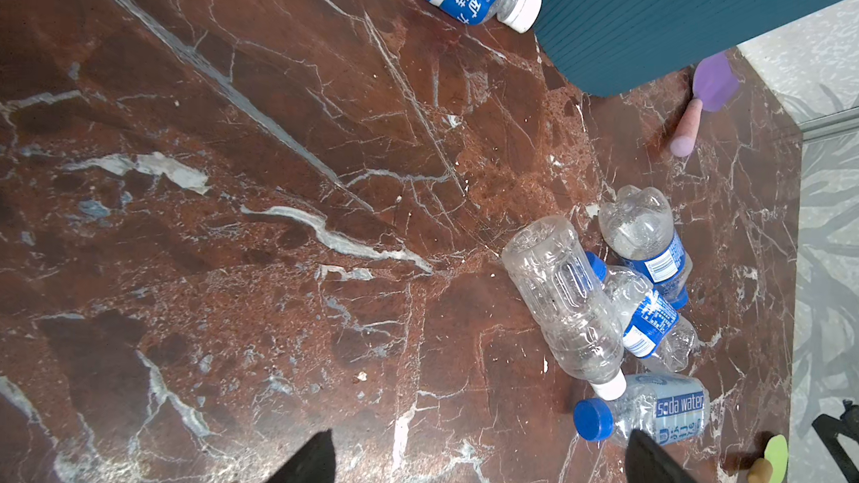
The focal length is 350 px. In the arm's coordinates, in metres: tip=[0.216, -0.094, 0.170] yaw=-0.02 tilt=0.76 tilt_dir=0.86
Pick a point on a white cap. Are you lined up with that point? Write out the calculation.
White cap: pixel (524, 14)
Going straight down, the gripper lands at: (348, 357)
Gap right in the image ≈ 0.115 m
Gap up in the image ≈ 0.246 m
Image right, in the arm's axes = (cos(yaw), sin(yaw)) = (cos(-0.02), sin(-0.02)) = (1.000, -0.020)
Image up, in the arm's axes = (-sin(yaw), cos(yaw)) = (0.020, 1.000)
Move = gap right × image right + gap up × image up = 0.115 × (1.000, -0.020) + 0.246 × (0.020, 1.000) = (0.120, 0.244) m
Target = tip + move = (0.216, -0.094) + (0.120, 0.244) = (0.336, 0.150) m
Length of the move = √(0.120² + 0.244²) = 0.272 m
Lined up (within 0.02 m)? 0.272 ≥ 0.02, so no
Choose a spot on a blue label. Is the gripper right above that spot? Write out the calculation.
Blue label: pixel (653, 317)
Going straight down, the gripper lands at: (348, 357)
Gap right in the image ≈ 0.274 m
Gap up in the image ≈ 0.017 m
Image right, in the arm's axes = (cos(yaw), sin(yaw)) = (cos(-0.02), sin(-0.02)) = (1.000, -0.020)
Image up, in the arm's axes = (-sin(yaw), cos(yaw)) = (0.020, 1.000)
Move = gap right × image right + gap up × image up = 0.274 × (1.000, -0.020) + 0.017 × (0.020, 1.000) = (0.274, 0.012) m
Target = tip + move = (0.216, -0.094) + (0.274, 0.012) = (0.490, -0.082) m
Length of the move = √(0.274² + 0.012²) = 0.274 m
Lined up (within 0.02 m)? 0.274 ≥ 0.02, so no
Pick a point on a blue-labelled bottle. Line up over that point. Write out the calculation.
Blue-labelled bottle: pixel (664, 403)
Going straight down, the gripper lands at: (348, 357)
Gap right in the image ≈ 0.270 m
Gap up in the image ≈ -0.056 m
Image right, in the arm's axes = (cos(yaw), sin(yaw)) = (cos(-0.02), sin(-0.02)) = (1.000, -0.020)
Image up, in the arm's axes = (-sin(yaw), cos(yaw)) = (0.020, 1.000)
Move = gap right × image right + gap up × image up = 0.270 × (1.000, -0.020) + (-0.056) × (0.020, 1.000) = (0.269, -0.061) m
Target = tip + move = (0.216, -0.094) + (0.269, -0.061) = (0.485, -0.155) m
Length of the move = √(0.269² + (-0.061)²) = 0.276 m
Already lined up (within 0.02 m)? 0.276 ≥ 0.02, so no
